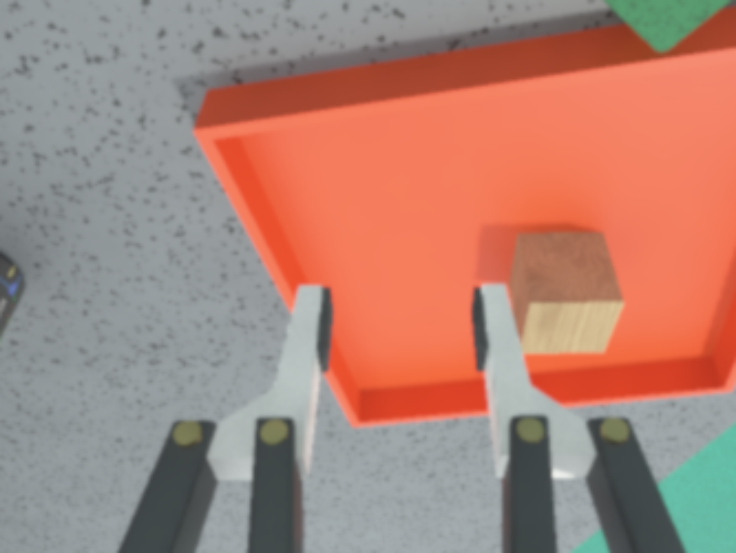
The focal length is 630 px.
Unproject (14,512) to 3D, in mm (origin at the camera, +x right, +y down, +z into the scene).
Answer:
(-315, 210, 603)

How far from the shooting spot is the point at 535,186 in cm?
26.7

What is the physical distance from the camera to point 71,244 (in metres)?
0.311

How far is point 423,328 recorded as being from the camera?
35.5 centimetres

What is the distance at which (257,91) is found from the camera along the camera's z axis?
0.230 m

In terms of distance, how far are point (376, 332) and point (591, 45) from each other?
202mm

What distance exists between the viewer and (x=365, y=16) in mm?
212

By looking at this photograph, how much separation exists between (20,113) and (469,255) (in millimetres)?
199

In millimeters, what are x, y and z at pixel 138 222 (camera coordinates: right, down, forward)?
(-105, -25, 297)

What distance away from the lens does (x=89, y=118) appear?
0.251 metres

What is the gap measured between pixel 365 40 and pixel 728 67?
0.437ft

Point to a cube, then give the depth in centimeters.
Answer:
(564, 293), 26.8 centimeters

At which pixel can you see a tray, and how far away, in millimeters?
[547, 162], 256 millimeters

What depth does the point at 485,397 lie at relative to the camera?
39.1cm

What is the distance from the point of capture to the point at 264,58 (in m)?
0.227

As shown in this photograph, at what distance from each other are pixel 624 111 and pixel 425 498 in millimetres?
429
